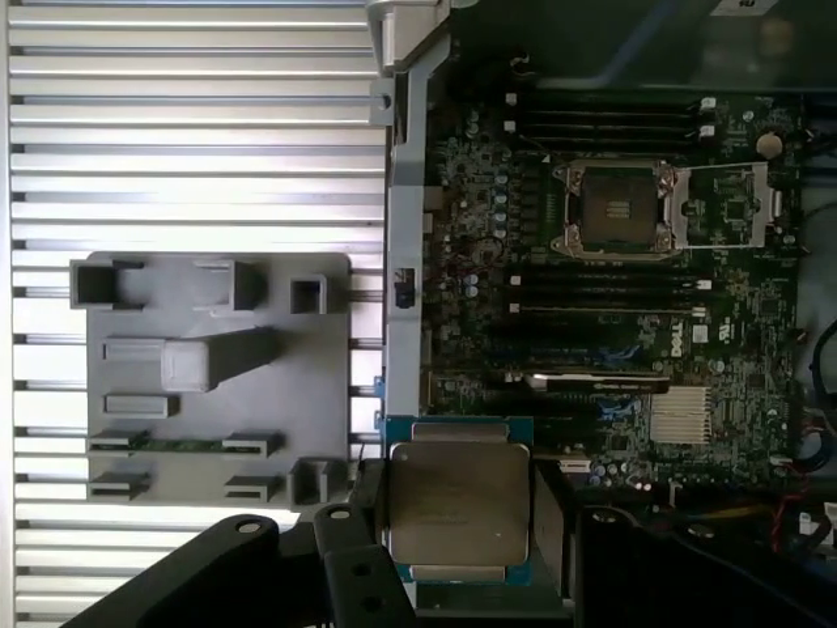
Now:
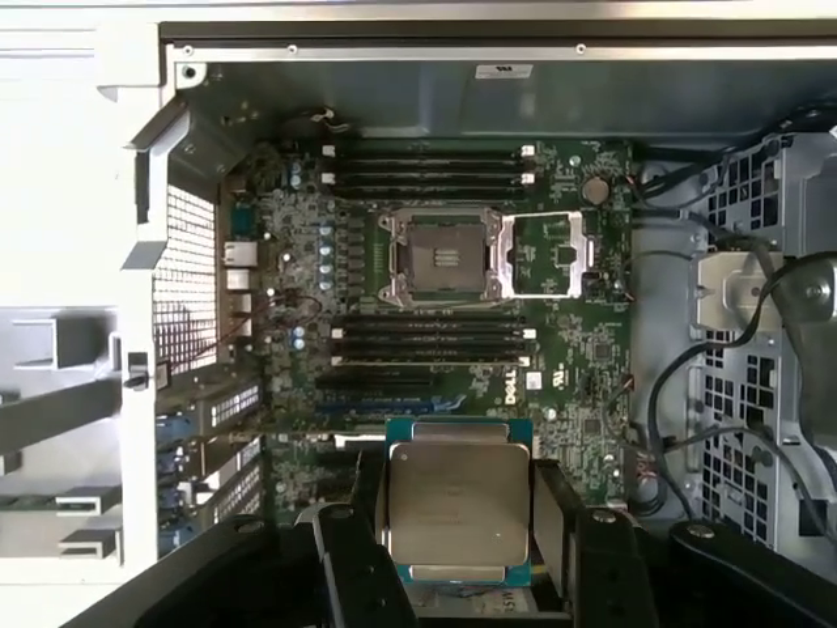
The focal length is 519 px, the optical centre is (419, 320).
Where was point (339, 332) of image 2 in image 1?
[517, 280]
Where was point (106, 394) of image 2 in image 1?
[269, 341]
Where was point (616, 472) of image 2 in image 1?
[784, 426]
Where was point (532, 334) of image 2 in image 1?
[708, 284]
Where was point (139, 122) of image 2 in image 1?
[410, 41]
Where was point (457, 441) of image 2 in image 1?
moved
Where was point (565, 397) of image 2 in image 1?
[731, 350]
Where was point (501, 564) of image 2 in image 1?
moved
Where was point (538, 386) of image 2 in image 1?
[704, 339]
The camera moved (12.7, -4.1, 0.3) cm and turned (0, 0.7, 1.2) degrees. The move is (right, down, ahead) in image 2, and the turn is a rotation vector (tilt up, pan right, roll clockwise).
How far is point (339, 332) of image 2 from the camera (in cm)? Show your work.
Same point in image 1: (517, 280)
Lens distortion: small
With the camera's turn undone = (517, 280) rotated by (0, -0.7, -1.2) degrees = (510, 278)
Shift in x = 510 - 339 = 171 px
Pixels from centre = 510 - 419 = 91 px
Depth = (focal length * move right - pixels from centre * move ahead) / shift = (519 * 12.7 - 91 * 0.3) / 171 = (6591.3 - 27.3) / 171 = 6564 / 171 = 38.4 cm
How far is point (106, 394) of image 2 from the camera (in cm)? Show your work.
Same point in image 1: (269, 341)
Lens distortion: small
With the camera's turn undone = (269, 341) rotated by (0, -0.7, -1.2) degrees = (263, 344)
Shift in x = 263 - 106 = 157 px
Pixels from centre = 263 - 419 = -156 px
Depth = (focal length * move right - pixels from centre * move ahead) / shift = (519 * 12.7 - (-156) * 0.3) / 157 = (6591.3 - (-46.8)) / 157 = 6638.1 / 157 = 42.3 cm
